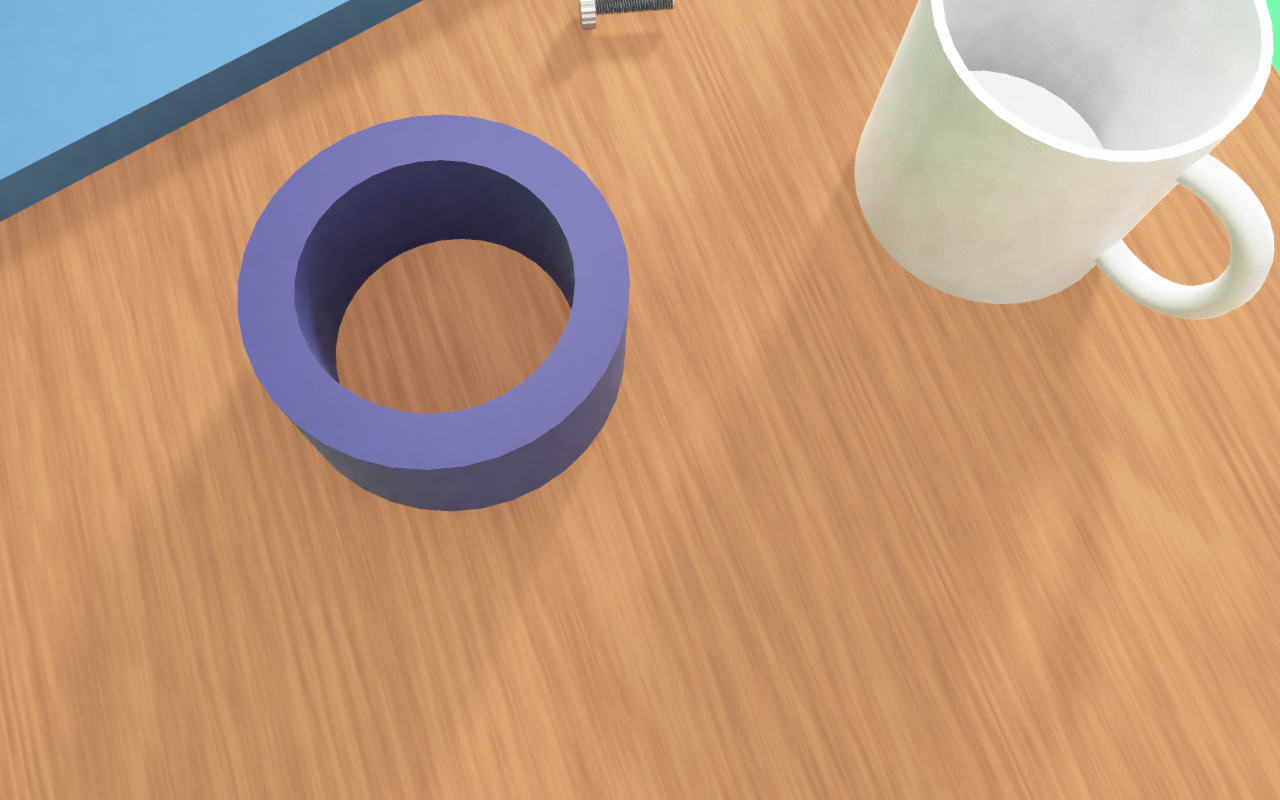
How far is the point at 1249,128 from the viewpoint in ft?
1.213

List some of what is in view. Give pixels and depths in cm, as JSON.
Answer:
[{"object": "mug", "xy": [1041, 191], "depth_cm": 28.0}]

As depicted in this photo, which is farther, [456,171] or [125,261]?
[125,261]

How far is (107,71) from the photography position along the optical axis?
339mm

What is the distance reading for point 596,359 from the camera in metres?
0.280

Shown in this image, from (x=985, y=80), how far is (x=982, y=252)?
87 millimetres

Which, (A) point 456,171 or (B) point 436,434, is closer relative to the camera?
(B) point 436,434

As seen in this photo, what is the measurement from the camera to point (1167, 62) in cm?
31.8

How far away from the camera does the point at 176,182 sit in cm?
34.6

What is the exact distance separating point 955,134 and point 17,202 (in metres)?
0.290

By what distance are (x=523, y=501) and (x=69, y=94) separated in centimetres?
19.7

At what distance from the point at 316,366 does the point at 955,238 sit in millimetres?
189

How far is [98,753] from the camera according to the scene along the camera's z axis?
0.289 meters

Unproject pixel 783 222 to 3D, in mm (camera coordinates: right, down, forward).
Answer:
(48, -59, 350)

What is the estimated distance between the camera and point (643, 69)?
0.368 m

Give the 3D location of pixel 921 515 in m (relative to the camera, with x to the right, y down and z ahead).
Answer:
(0.086, 0.035, 0.320)

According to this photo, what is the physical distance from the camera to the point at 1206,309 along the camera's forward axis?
0.985ft

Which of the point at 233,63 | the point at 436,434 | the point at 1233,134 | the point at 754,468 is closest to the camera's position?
the point at 436,434
